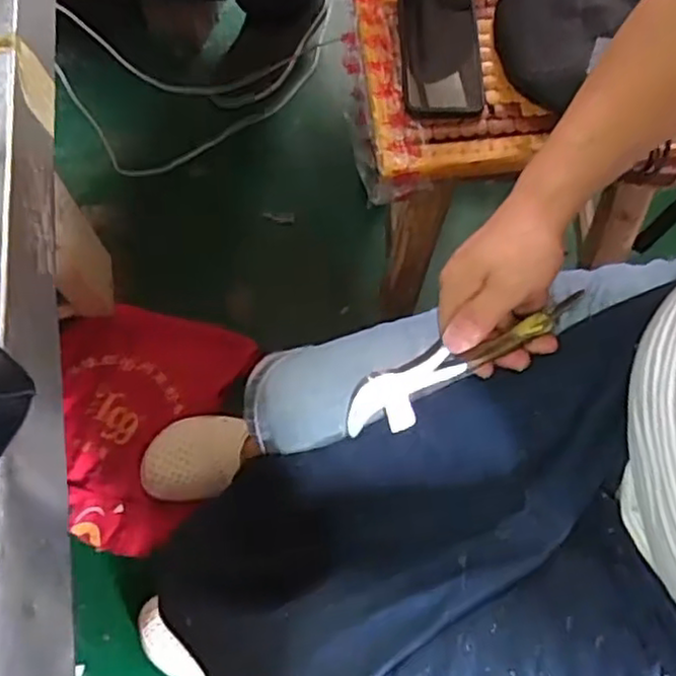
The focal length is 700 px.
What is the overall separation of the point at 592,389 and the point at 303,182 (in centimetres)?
71.4

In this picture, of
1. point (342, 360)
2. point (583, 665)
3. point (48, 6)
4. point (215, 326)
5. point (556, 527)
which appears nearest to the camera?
point (583, 665)

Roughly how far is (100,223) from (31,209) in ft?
2.318

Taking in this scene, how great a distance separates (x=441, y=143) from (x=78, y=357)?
62.8cm

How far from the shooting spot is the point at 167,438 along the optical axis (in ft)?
3.146

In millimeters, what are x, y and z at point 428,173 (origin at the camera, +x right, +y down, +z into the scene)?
(87, -158, 663)

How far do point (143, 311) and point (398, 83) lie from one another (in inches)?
22.08

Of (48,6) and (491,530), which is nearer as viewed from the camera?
(491,530)

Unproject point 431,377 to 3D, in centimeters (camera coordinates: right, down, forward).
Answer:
(6.5, 2.7, 49.2)

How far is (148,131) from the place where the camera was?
4.120 ft

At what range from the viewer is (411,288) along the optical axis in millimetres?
958

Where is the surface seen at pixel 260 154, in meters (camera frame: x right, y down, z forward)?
(-0.122, -0.292, 1.099)

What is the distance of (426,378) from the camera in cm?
49.2

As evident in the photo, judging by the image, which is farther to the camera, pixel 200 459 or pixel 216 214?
pixel 216 214

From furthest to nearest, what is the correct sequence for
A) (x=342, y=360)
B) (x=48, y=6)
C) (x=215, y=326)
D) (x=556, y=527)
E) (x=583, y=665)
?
(x=215, y=326), (x=48, y=6), (x=342, y=360), (x=556, y=527), (x=583, y=665)

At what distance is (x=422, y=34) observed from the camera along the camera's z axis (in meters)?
1.066

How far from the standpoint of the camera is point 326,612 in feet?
1.648

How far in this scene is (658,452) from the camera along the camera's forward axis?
41.6cm

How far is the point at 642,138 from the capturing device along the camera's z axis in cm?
45.0

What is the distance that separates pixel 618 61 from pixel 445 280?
18.0cm

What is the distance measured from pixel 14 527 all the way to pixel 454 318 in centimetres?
28.6

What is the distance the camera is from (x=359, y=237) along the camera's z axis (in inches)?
43.73

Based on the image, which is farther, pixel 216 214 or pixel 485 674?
pixel 216 214
